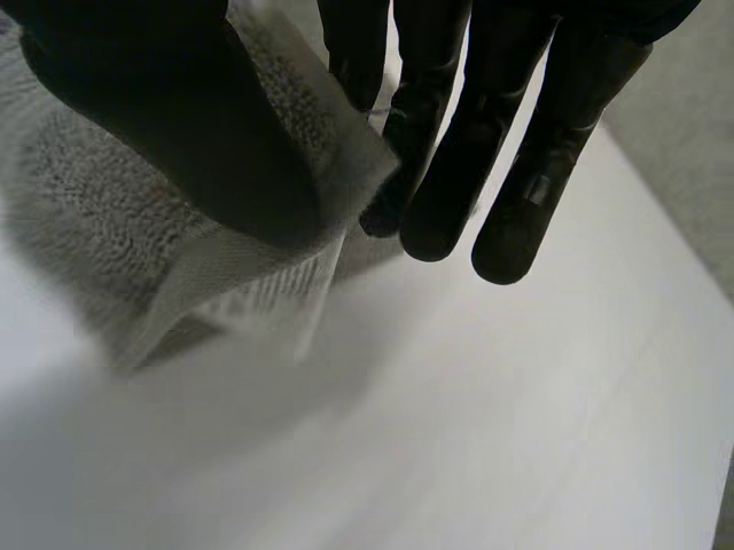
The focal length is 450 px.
sensor-to-surface at (619, 188) distance: 525 mm.
sensor-to-surface at (665, 358) distance: 417 mm.
sensor-to-surface at (629, 334) distance: 399 mm.
sensor-to-surface at (687, 55) distance: 515 mm.
sensor-to-surface at (647, 181) distance: 579 mm.
